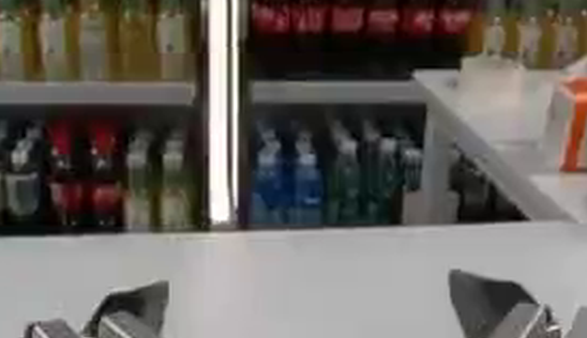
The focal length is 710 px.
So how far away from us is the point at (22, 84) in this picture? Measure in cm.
129 cm
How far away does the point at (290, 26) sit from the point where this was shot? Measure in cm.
134 cm
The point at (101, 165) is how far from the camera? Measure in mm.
1363 mm
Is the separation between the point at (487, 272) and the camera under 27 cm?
no
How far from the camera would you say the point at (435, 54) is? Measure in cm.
140 cm
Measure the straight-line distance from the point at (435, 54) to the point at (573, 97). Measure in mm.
632 mm
